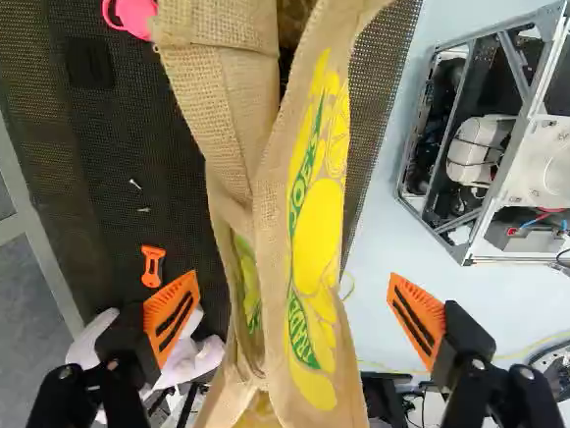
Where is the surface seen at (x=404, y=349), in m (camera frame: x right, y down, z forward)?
(0.837, 0.950, 1.541)

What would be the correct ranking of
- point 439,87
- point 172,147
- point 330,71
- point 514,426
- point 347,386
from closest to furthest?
point 514,426, point 330,71, point 347,386, point 172,147, point 439,87

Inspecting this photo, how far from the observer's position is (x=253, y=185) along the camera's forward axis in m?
0.121

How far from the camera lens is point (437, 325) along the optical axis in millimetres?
116

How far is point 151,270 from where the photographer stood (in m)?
0.499

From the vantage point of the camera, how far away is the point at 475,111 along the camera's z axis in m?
0.642

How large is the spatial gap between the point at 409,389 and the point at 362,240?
1449 millimetres

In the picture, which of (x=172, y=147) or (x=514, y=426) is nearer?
(x=514, y=426)

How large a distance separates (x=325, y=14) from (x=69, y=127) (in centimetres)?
47.9

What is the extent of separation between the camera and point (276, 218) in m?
0.134

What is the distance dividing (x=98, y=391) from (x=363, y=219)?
1154 millimetres

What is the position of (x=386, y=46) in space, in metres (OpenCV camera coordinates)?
(0.142, -0.234, 0.336)

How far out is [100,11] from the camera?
33.0 cm

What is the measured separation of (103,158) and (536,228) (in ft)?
3.398

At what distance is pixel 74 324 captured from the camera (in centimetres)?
57.9

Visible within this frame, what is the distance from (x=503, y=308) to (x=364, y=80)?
179.2 cm

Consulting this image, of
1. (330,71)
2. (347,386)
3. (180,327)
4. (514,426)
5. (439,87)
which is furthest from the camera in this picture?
(439,87)

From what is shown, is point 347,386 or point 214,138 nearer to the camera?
point 214,138

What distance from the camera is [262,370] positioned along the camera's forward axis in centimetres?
18.6

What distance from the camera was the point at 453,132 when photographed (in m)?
0.675

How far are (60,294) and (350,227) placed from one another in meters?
0.670

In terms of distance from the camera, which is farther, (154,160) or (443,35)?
(443,35)

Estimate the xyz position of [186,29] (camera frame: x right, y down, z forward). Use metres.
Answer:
(-0.042, -0.078, 0.105)
